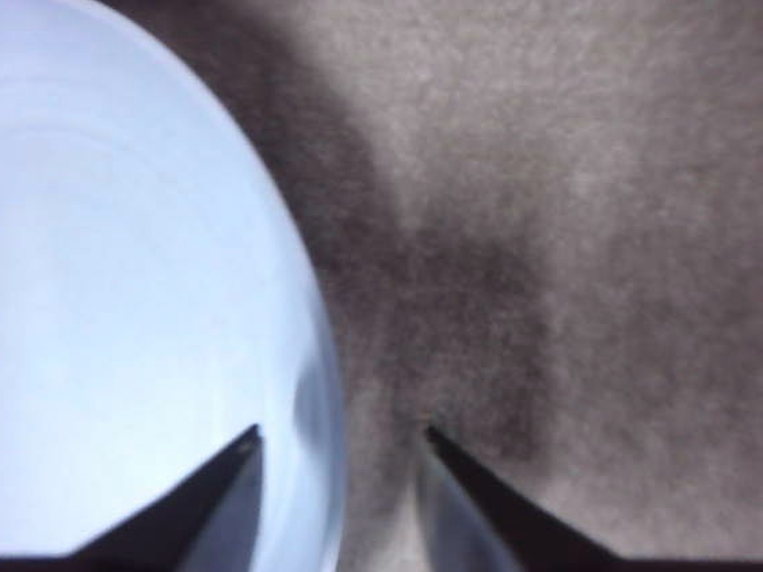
### How should the jaws travel relative to themselves to get to the plate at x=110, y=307? Report lengths in centimeters. No need to be exact. Reply in plain English.
6 cm left, 2 cm up and 4 cm forward from the fingertips.

